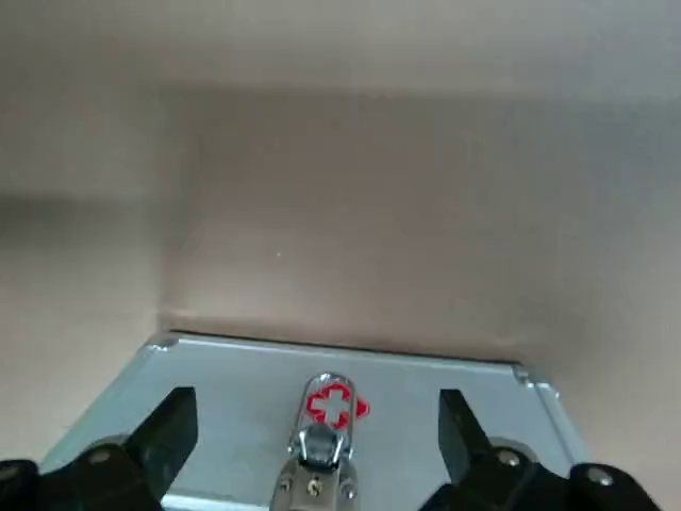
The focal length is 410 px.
pixel column 226, row 259 compared to pixel column 559, row 478, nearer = pixel column 559, row 478
pixel column 21, row 465 vs pixel column 565, row 272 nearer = pixel column 21, row 465
farther from camera (pixel column 598, row 267 vs pixel column 527, row 468) = pixel column 598, row 267
